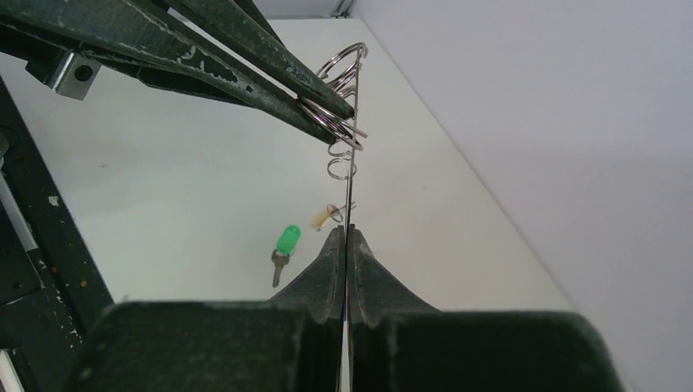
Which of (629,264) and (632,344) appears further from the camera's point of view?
(632,344)

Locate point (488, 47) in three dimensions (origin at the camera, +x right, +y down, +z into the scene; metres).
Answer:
(0.275, -0.295, 0.695)

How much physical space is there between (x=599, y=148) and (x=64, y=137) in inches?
32.05

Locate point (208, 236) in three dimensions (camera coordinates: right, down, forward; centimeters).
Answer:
(-17.9, 5.1, 44.8)

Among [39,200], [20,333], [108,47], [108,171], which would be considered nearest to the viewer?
[108,47]

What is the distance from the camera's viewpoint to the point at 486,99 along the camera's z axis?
731 mm

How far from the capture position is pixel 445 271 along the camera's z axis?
61.9cm

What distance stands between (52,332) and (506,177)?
30.49 inches

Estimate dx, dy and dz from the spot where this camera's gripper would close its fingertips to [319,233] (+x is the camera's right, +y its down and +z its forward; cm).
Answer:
(-4.4, 4.0, 38.1)

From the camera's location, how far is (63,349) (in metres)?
0.329

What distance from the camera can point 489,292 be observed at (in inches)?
25.50

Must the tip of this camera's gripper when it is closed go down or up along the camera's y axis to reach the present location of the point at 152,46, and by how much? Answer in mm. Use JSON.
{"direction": "up", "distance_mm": 51}

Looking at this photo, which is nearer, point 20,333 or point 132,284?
point 20,333

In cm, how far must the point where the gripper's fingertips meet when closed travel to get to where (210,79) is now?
8.3

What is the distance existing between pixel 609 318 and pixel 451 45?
0.651 m

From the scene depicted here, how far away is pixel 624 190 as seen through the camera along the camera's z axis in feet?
2.023

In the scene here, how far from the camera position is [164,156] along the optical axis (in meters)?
0.468

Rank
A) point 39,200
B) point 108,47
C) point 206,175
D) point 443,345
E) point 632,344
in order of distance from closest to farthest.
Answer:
point 443,345
point 108,47
point 39,200
point 206,175
point 632,344

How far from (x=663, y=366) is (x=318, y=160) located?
2.512 feet

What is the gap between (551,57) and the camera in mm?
626

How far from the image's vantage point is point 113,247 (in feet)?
1.281

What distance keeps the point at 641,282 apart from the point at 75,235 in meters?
0.891

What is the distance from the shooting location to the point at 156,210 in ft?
1.414

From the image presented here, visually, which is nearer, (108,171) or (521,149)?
(108,171)

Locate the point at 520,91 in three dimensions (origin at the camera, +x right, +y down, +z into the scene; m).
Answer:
(0.332, -0.204, 0.680)

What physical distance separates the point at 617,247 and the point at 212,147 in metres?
0.736

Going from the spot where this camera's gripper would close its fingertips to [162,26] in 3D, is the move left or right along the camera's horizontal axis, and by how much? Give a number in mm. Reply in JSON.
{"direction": "left", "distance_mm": 41}
